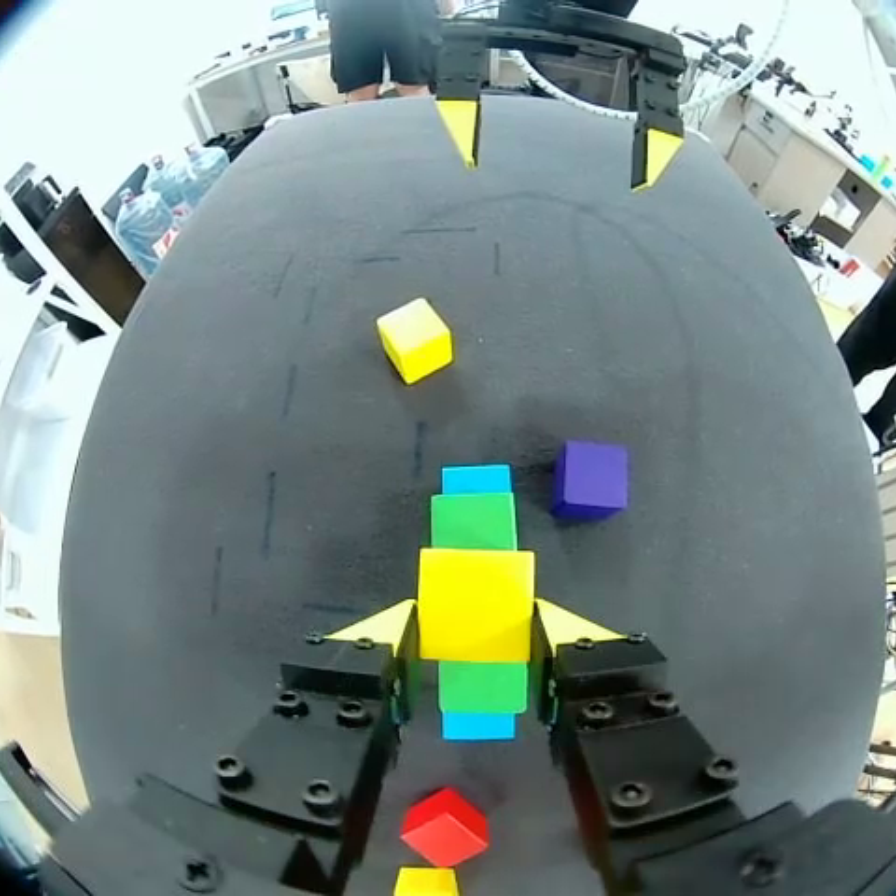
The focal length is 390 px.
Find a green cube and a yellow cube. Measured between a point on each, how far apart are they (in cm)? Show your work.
Green cube: pixel (465, 521), depth ~ 13.8 cm
Yellow cube: pixel (415, 336), depth ~ 19.8 cm
Difference across the image ~ 9.0 cm
Depth difference = 19.8 - 13.8 = 6.0 cm
Straight-line distance = sqrt(difference across the image**2 + depth difference**2) = sqrt(9.0**2 + 6.0**2) = 10.8 cm
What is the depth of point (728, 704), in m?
0.160
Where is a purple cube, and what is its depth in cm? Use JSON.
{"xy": [590, 467], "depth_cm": 17.6}
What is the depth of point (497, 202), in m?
0.284
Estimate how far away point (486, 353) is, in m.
0.231
